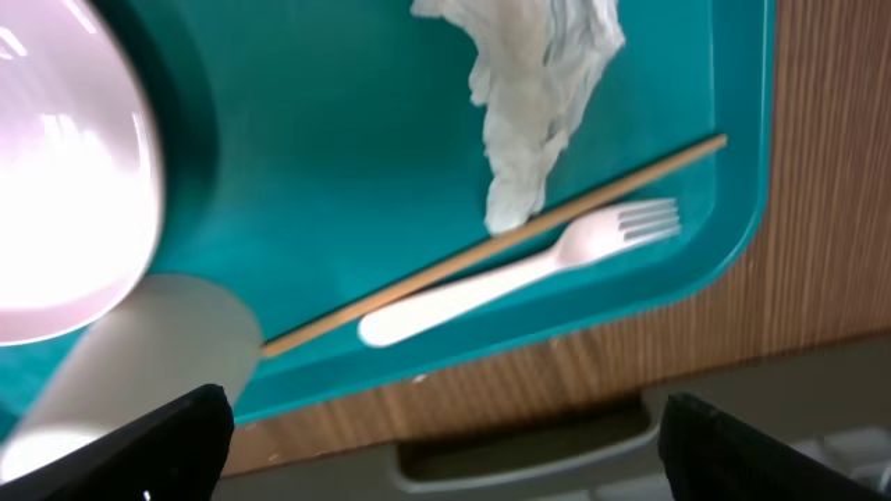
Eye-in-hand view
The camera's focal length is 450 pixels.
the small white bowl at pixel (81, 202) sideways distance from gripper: Left 15.5 cm.
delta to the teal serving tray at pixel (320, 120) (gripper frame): Left 5.1 cm; up 3.9 cm; forward 12.0 cm.
